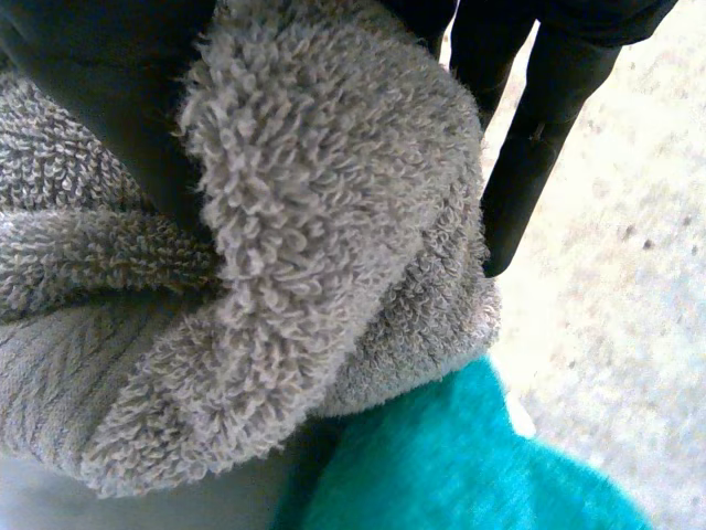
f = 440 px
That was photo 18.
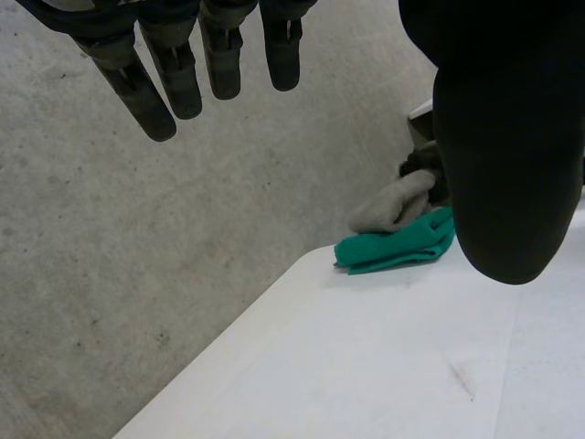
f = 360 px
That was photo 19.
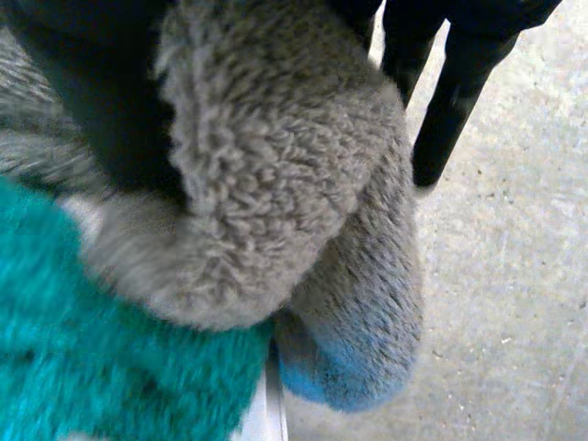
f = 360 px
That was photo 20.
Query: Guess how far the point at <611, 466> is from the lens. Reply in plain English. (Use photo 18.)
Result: About 17.6 inches from the camera.
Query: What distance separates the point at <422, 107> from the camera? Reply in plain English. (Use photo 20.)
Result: Looks like 18.7 inches.
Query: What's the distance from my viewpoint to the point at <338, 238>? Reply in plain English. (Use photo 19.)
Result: 40.0 inches or so.
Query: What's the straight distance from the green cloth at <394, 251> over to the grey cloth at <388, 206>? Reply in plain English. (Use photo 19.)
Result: They're about 4.0 inches apart.
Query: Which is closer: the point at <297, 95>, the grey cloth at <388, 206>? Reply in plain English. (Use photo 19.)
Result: The grey cloth at <388, 206> is closer to the camera.
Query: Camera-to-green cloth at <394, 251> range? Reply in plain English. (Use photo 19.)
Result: About 24.7 inches from the camera.
